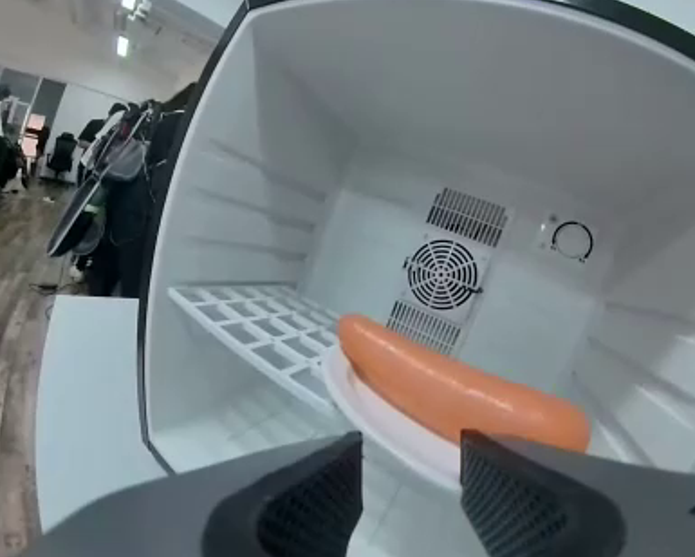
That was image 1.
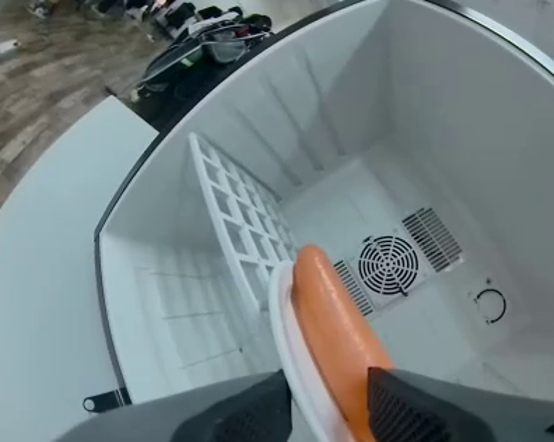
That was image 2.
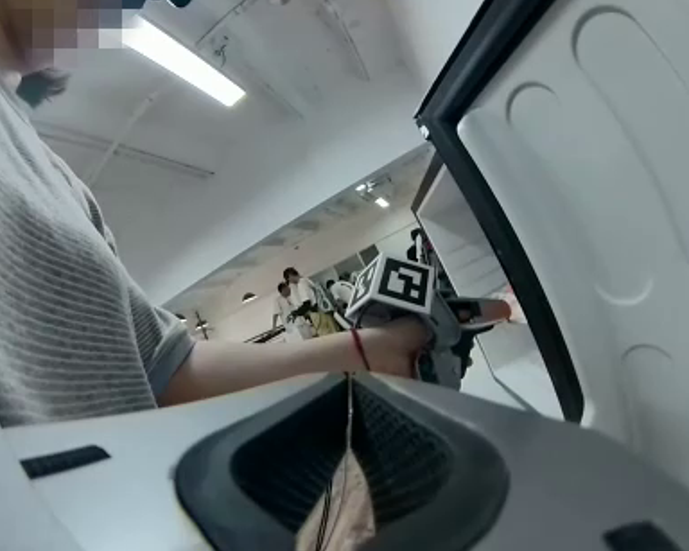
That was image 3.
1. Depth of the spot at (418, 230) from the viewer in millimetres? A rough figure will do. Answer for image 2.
The spot at (418, 230) sits about 237 mm away.
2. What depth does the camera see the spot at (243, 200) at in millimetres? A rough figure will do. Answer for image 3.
Estimated at 3190 mm.
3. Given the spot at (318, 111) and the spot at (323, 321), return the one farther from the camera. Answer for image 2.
The spot at (318, 111) is deeper.
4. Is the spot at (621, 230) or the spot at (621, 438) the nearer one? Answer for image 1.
It's the spot at (621, 438).
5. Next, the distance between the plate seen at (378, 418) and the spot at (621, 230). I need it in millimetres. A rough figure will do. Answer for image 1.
I'd say 303 mm.
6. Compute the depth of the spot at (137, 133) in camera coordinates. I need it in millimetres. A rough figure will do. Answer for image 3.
Estimated at 2084 mm.
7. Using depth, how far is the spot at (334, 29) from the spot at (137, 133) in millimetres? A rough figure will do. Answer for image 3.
Around 2171 mm.
